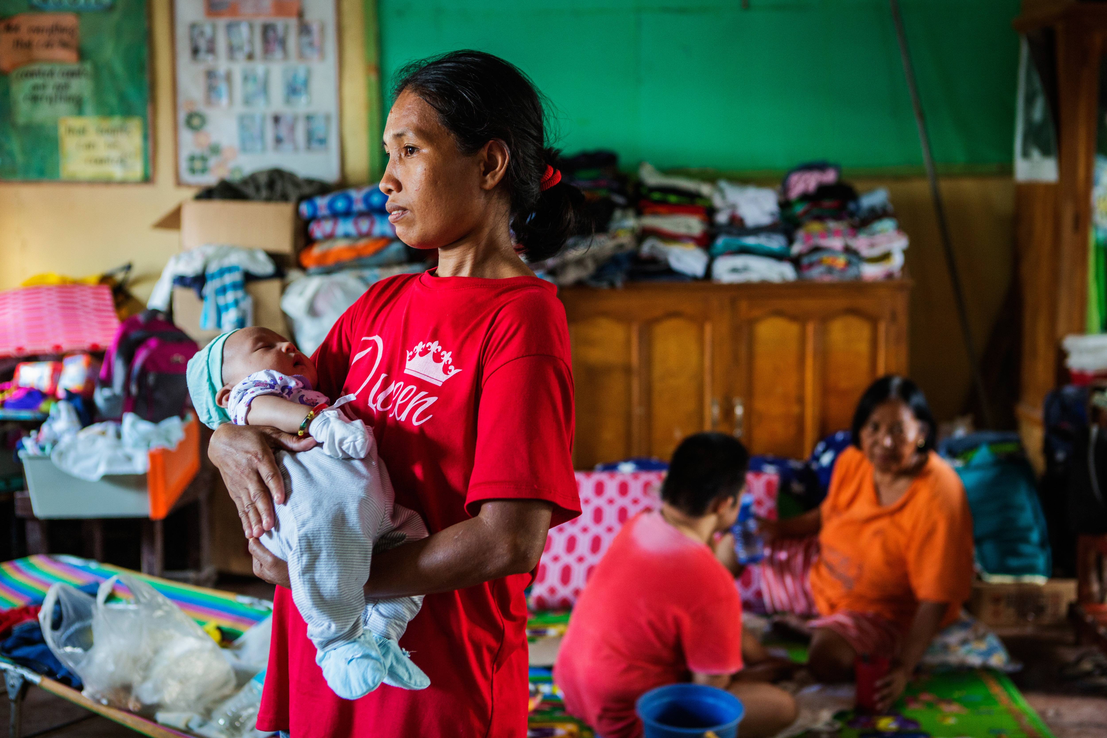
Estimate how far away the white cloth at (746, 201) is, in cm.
405.9
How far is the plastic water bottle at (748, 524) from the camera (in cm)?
333.6
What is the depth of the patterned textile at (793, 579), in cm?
338.1
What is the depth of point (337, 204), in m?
3.869
